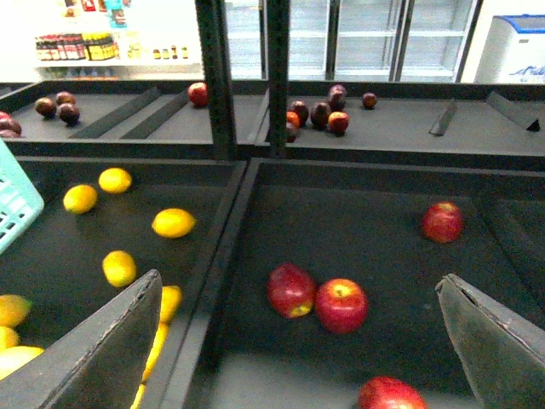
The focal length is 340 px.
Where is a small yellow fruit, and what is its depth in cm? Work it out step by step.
Position in the image: (117, 264)
Opposite edges: (103, 268), (135, 268)
Span in pixels = 135 − 103 = 32 px
Physical span ≈ 5.7 cm
Distance from the camera = focal length × physical span ÷ span in pixels = 340 × 5.7 ÷ 32 = 60.6 cm
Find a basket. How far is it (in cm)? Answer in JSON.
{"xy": [14, 189], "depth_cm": 50.1}
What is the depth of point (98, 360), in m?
0.069
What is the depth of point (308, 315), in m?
0.586
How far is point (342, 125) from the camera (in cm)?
113.4
